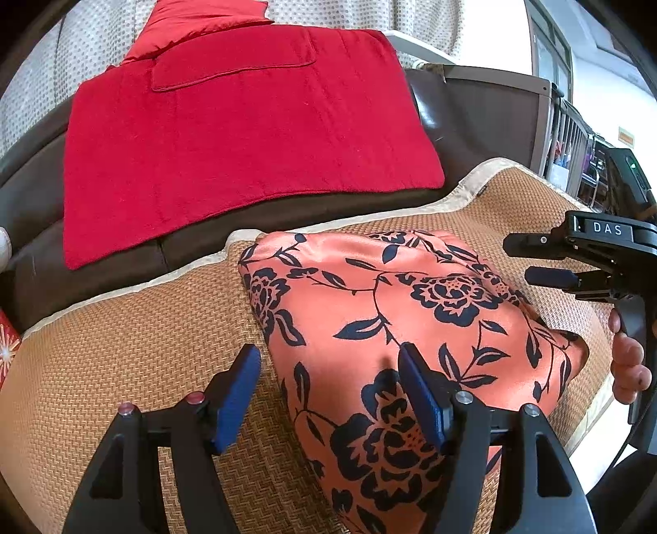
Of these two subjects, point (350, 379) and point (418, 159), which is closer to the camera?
point (350, 379)

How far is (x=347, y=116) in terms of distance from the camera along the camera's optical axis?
0.43m

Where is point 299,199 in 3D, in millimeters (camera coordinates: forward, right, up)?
(440, -49, 149)

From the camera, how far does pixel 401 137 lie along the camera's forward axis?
48.0cm

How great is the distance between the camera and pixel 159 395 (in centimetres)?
17.2

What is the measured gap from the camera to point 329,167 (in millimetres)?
450

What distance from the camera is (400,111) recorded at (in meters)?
0.47

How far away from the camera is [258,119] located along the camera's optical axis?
38.5 cm

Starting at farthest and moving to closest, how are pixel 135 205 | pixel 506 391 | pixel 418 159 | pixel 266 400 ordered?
pixel 418 159 > pixel 135 205 > pixel 266 400 > pixel 506 391

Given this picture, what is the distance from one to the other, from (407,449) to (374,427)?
20mm

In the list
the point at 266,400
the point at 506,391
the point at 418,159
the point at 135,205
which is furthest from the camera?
the point at 418,159

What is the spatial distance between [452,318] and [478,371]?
43 millimetres

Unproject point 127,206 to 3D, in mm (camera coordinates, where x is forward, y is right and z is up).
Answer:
(333, -359, 135)

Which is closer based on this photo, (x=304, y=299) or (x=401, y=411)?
(x=401, y=411)

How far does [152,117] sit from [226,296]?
0.40m

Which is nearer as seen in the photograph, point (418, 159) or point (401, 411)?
point (401, 411)

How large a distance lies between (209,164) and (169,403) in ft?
1.27

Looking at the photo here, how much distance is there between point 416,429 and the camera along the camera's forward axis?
9.3 cm

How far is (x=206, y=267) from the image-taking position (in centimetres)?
31.4

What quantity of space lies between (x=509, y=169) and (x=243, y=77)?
1.950 ft

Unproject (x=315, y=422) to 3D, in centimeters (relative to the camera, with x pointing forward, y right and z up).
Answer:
(11.3, -0.5, -7.2)

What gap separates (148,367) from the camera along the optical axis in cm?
19.3

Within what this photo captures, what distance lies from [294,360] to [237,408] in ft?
0.19
